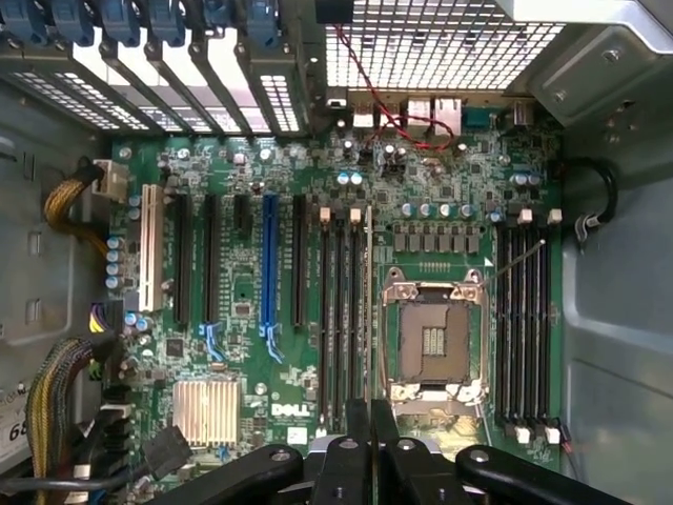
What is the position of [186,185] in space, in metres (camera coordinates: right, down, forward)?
(-0.106, -0.051, 0.294)

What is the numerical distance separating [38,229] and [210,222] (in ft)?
0.326

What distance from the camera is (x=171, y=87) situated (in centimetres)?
21.6

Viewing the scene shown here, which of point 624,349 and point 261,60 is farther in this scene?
point 624,349

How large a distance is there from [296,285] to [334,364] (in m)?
0.062

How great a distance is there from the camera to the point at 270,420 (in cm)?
29.1

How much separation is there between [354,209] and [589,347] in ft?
0.578

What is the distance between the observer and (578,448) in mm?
271

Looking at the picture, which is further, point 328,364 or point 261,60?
point 328,364

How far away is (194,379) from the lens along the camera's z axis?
0.954ft

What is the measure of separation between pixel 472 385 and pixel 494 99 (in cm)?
19.5

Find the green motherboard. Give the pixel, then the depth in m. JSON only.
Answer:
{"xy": [314, 383], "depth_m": 0.291}

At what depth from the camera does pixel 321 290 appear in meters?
0.292

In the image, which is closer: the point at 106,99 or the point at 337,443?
the point at 337,443

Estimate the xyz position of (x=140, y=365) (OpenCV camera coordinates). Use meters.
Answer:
(-0.138, 0.077, 0.291)

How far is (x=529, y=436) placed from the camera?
276 millimetres

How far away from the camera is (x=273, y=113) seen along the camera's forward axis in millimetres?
251

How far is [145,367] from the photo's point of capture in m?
0.291
